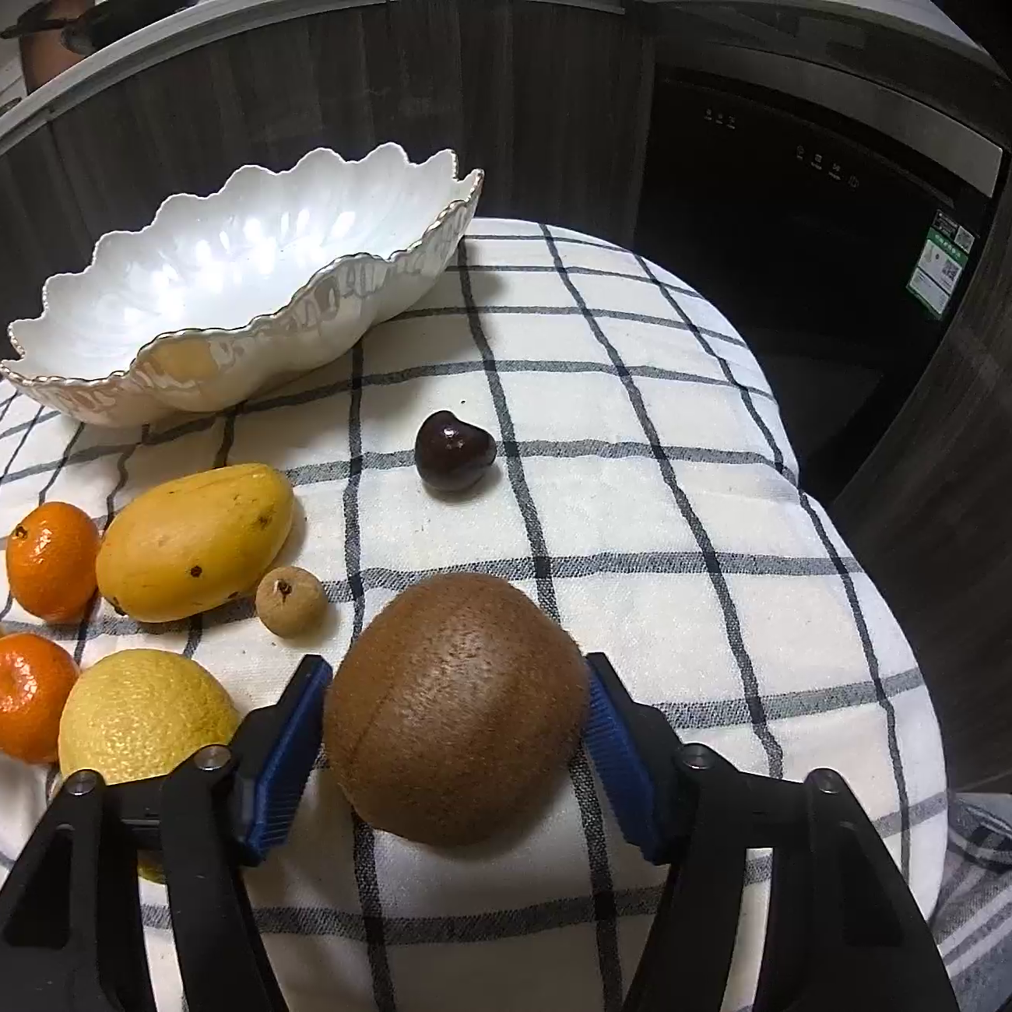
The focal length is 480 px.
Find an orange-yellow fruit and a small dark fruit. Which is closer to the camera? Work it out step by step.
Orange-yellow fruit: pixel (54, 546), depth ≈ 13.2 cm
Small dark fruit: pixel (455, 451), depth ≈ 16.0 cm
Compare the depths: 13.2 < 16.0
Closer: orange-yellow fruit
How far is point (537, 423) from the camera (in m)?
0.191
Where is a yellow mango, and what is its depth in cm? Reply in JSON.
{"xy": [196, 542], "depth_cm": 13.1}
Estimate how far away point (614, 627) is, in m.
0.141
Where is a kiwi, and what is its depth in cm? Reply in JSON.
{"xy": [455, 708], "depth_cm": 8.5}
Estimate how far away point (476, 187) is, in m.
0.193
